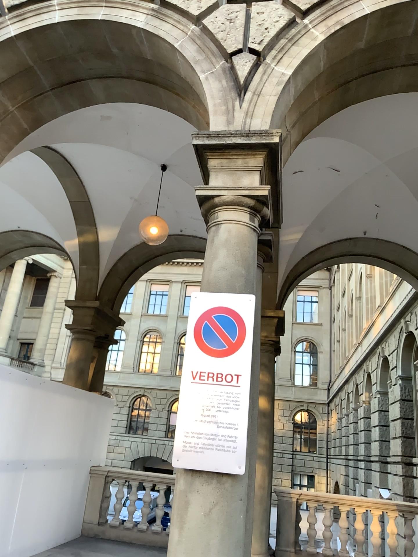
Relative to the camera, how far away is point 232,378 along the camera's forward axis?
2.65 meters

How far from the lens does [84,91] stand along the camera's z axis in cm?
476

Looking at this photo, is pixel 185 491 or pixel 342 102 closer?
pixel 185 491

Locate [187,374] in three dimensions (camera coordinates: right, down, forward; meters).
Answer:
(-0.12, 0.59, 2.69)

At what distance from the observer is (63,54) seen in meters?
4.32

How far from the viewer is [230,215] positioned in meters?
3.11

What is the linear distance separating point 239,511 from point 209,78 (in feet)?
10.0

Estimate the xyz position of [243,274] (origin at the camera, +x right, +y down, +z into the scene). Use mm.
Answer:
(231, 10, 3010)

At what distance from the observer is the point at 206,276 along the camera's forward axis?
307 centimetres

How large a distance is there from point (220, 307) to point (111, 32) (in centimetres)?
271

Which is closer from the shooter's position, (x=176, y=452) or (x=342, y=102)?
(x=176, y=452)

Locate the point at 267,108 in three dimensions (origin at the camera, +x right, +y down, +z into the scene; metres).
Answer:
(0.43, -1.19, 3.36)

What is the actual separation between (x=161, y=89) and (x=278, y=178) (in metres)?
1.65

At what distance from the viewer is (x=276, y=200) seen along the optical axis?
145 inches

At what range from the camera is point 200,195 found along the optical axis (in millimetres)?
3188

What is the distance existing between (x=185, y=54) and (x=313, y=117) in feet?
4.34

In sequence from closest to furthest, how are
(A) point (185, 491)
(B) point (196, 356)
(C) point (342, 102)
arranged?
(A) point (185, 491), (B) point (196, 356), (C) point (342, 102)

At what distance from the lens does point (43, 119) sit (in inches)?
193

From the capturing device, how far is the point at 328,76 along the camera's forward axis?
4004 mm

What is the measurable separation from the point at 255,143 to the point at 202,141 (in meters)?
0.37

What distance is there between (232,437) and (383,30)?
11.1 feet

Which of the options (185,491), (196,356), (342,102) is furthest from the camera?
(342,102)
